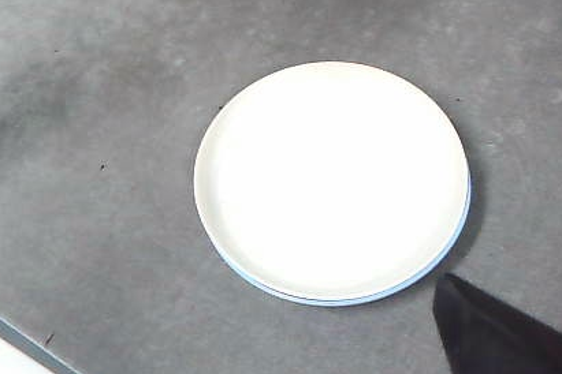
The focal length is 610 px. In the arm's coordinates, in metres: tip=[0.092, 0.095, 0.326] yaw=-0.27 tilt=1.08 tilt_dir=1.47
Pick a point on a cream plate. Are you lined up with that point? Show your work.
Cream plate: pixel (331, 182)
Where the gripper would land if lowered straight down: below the image
Offset right in the image ~ 0.012 m
Offset up in the image ~ 0.232 m
Image right, in the arm's axes = (cos(yaw), sin(yaw)) = (cos(-0.27), sin(-0.27)) = (0.964, -0.267)
Image up, in the arm's axes = (-sin(yaw), cos(yaw)) = (0.267, 0.964)
Move = offset right * image right + offset up * image up = 0.012 * (0.964, -0.267) + 0.232 * (0.267, 0.964) = (0.074, 0.220) m
New position = tip + move = (0.092, 0.095) + (0.074, 0.220) = (0.166, 0.315) m
Distance to move = sqrt(0.074**2 + 0.220**2) = 0.232 m
Lined up (within 0.02 m)? 0.232 >= 0.02, so no
